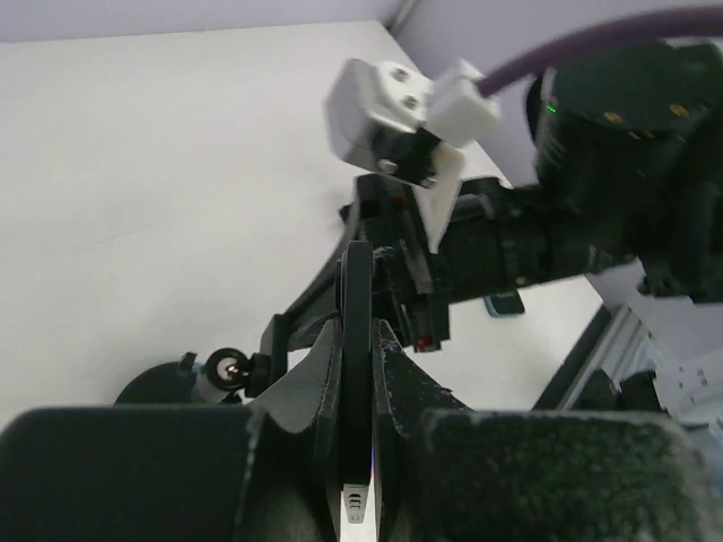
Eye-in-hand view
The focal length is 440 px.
Say the depth of the surface at column 571, row 376. Use cm. A rough figure will do. Number only.

68

Estimate how far from the lens the surface at column 703, row 334 is. Use cm. A rough figure will do. Number only.

78

Say which is nearer to the lens: the surface at column 153, row 35 or the surface at column 522, row 250.

surface at column 522, row 250

If I'm looking through this camera, how far away is the surface at column 229, row 27? Use cm. A rough figure will do. Number only.

65

